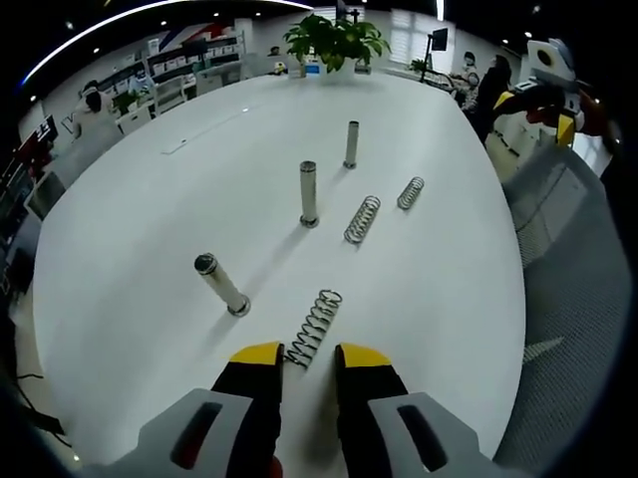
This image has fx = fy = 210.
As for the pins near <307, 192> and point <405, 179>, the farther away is point <405, 179>.
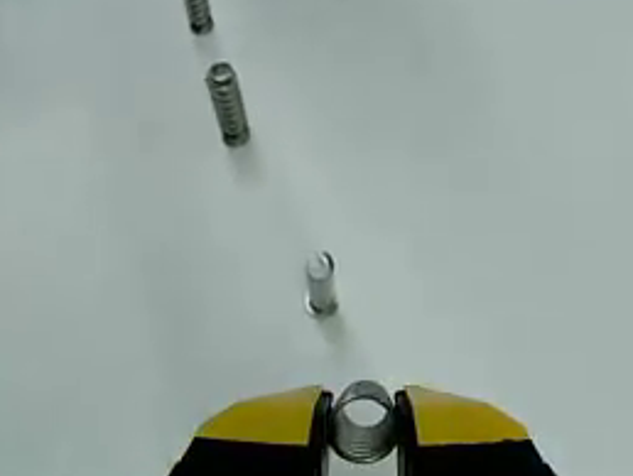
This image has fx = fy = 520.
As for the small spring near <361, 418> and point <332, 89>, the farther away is point <332, 89>.
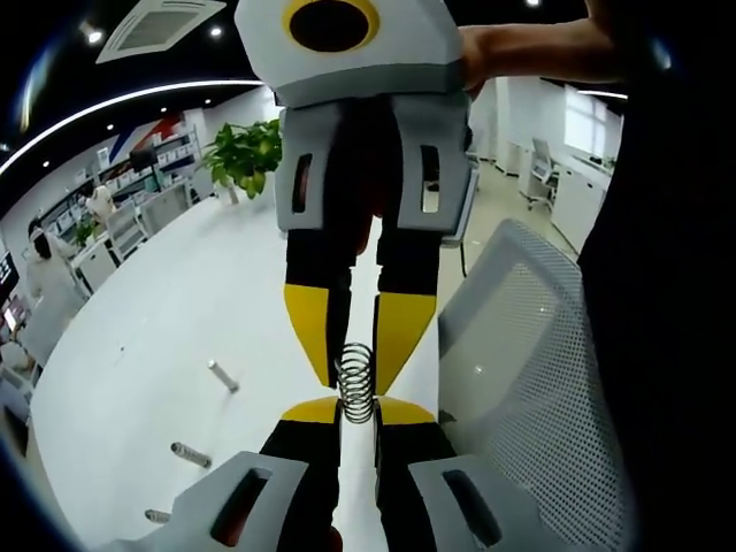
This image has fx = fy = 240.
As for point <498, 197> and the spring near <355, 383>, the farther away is point <498, 197>.
